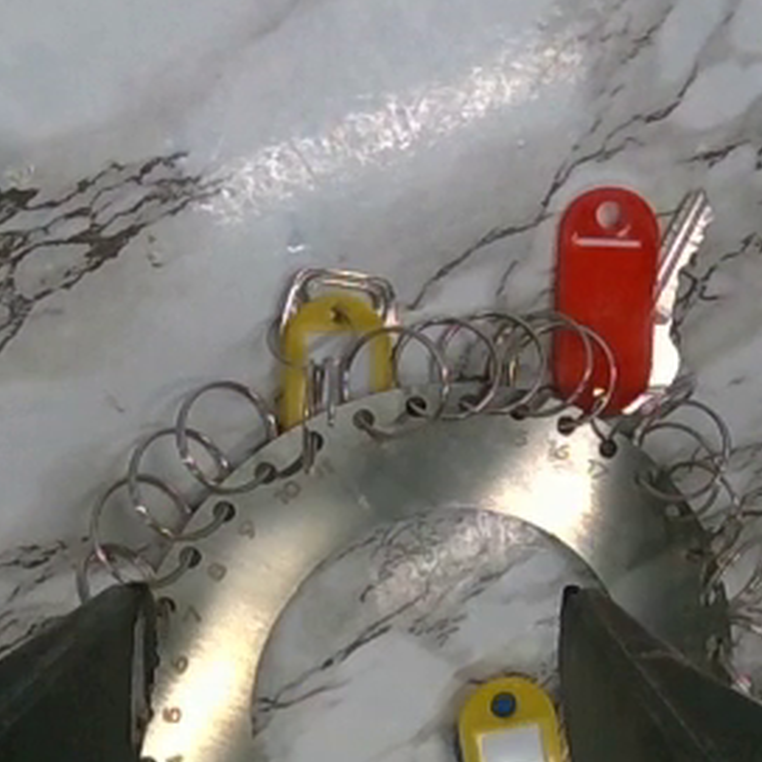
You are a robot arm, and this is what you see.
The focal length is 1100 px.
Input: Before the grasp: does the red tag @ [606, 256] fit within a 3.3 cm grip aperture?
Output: Yes.
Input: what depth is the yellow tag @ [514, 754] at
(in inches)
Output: 9.6 in.
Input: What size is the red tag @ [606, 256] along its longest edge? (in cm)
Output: 4.4 cm.
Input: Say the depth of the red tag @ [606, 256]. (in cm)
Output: 23.9 cm.
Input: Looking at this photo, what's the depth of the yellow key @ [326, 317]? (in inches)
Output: 8.8 in.
